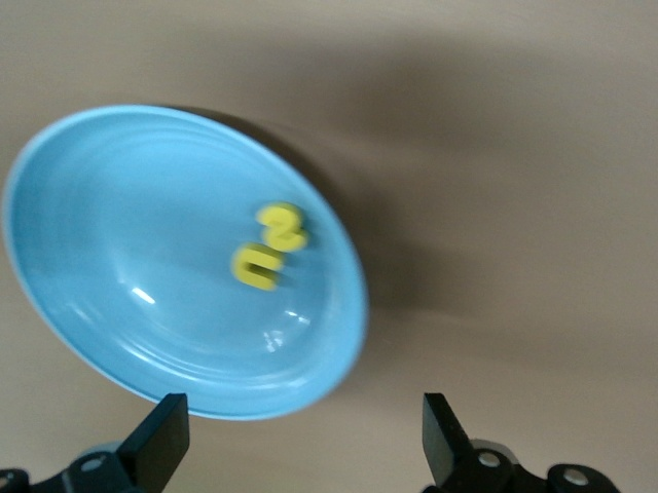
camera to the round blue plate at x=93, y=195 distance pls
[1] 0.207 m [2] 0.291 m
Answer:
1
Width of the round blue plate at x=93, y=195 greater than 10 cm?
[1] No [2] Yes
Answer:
2
